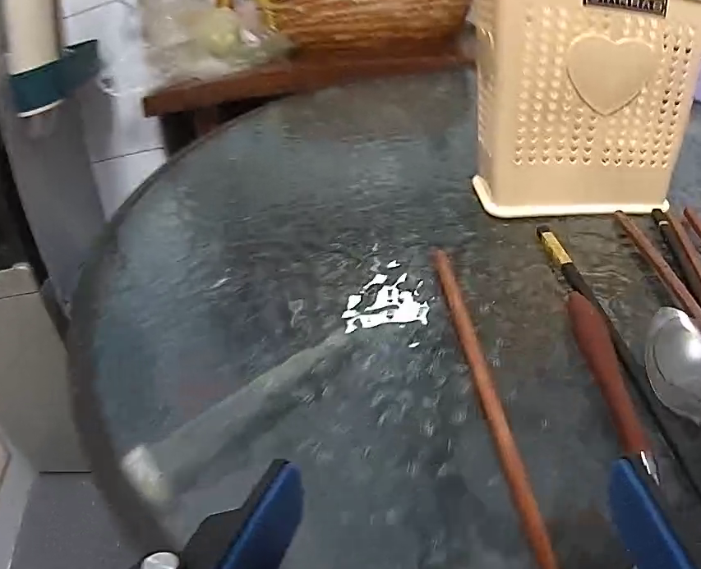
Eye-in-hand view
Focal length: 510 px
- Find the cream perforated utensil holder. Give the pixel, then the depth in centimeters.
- 583,105, 26 centimeters
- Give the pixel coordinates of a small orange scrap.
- I don't see a small orange scrap.
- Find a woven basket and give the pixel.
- 370,6
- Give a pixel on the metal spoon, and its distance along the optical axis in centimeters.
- 686,360, 17 centimeters
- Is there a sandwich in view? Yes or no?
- no
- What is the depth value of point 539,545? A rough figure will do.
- 14 centimeters
